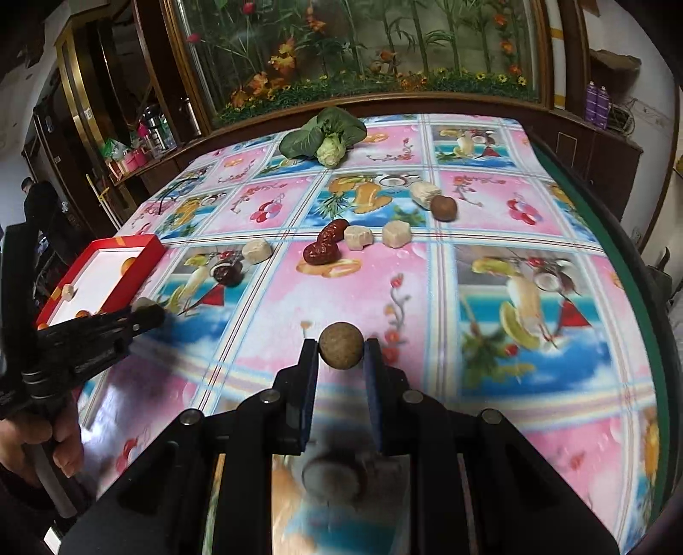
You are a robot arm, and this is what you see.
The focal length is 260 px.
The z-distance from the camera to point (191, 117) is 1202 mm.
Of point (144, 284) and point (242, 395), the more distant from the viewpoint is point (144, 284).
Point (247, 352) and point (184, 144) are 1661 mm apart.
